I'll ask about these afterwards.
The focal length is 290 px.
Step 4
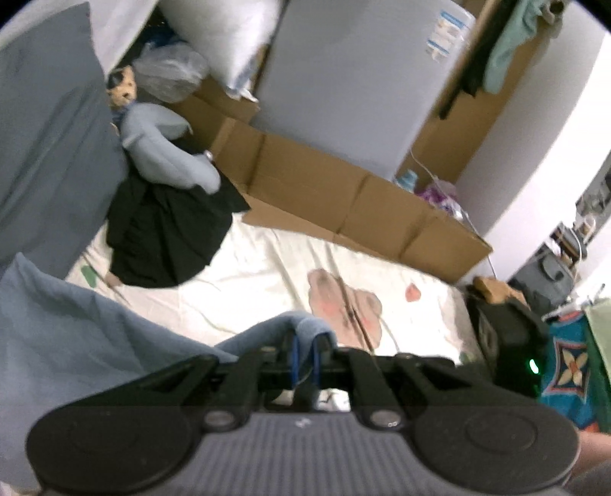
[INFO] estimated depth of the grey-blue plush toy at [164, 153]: 50.2 cm.
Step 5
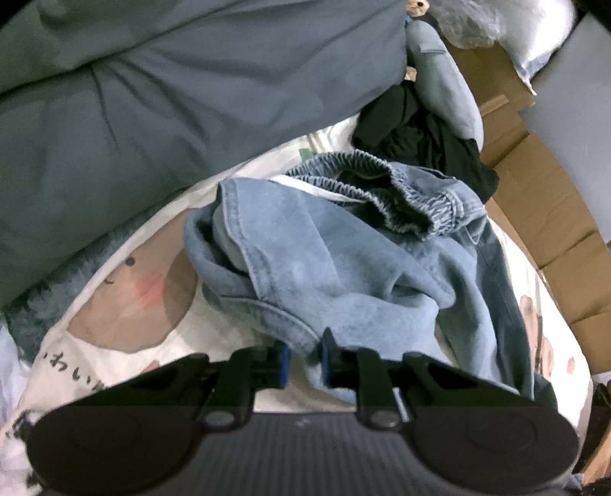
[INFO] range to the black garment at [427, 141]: 41.5 cm.
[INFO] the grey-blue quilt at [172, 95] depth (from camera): 22.8 cm.
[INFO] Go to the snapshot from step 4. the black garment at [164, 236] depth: 52.2 cm.
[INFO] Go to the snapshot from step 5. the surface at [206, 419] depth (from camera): 5.5 cm.
